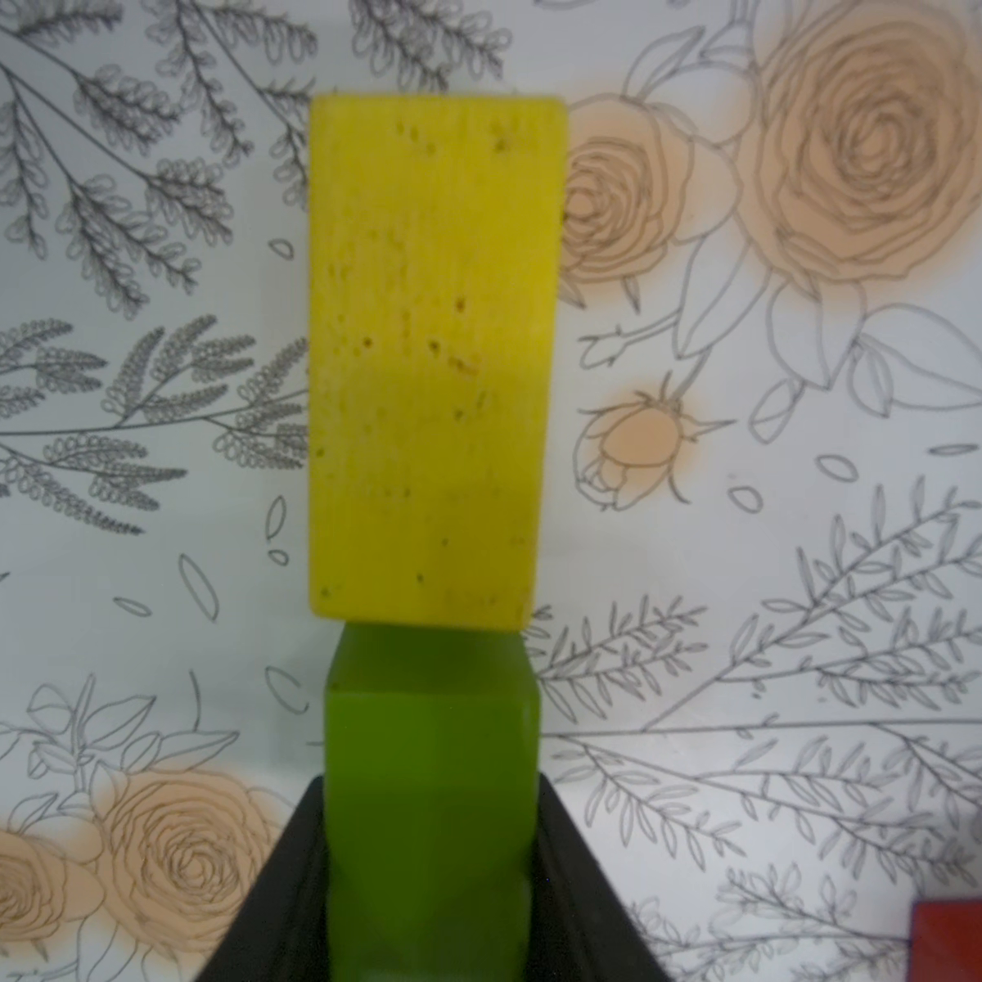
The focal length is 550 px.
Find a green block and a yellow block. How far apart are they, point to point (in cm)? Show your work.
Green block: pixel (430, 697), depth ≈ 7.6 cm
Yellow block: pixel (436, 202), depth ≈ 6.3 cm
Gap across the image ≈ 5.7 cm
Depth gap = 7.6 - 6.3 = 1.3 cm
Total distance = √(gap across the image² + depth gap²) = √(5.7² + 1.3²) = 5.8 cm
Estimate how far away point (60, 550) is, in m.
0.104
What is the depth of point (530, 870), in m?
0.079
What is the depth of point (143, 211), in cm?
9.3
